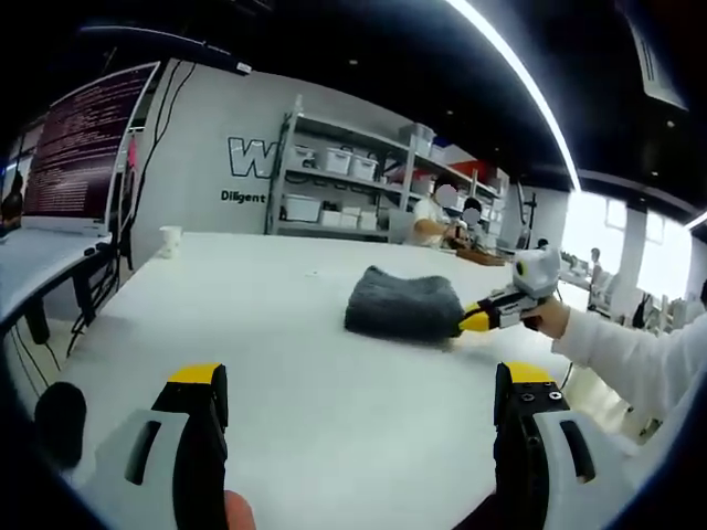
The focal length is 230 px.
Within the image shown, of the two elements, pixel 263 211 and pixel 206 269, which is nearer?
pixel 206 269

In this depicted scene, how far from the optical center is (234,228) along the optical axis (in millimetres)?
2450

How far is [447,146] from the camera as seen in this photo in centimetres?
394.4

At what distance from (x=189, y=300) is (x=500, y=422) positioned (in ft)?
1.462

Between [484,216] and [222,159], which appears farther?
[484,216]

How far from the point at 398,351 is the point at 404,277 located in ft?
1.423

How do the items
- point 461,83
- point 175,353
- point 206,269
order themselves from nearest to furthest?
point 175,353 → point 206,269 → point 461,83

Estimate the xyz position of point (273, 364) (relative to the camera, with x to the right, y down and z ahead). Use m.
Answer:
(-0.100, 0.118, 0.245)

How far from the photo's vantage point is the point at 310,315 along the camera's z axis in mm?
389

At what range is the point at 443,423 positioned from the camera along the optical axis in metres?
0.187

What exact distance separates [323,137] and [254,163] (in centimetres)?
92.2

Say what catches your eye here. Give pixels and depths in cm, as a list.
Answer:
- white table (276, 363): 24.8 cm

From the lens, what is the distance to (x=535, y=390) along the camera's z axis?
0.067 meters

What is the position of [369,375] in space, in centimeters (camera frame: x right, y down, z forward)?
(1.4, 13.4, 25.8)

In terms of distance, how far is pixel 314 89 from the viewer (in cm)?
238.7

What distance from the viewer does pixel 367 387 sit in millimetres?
238

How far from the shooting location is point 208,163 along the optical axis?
205.1 cm

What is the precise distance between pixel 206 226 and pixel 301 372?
267.4cm
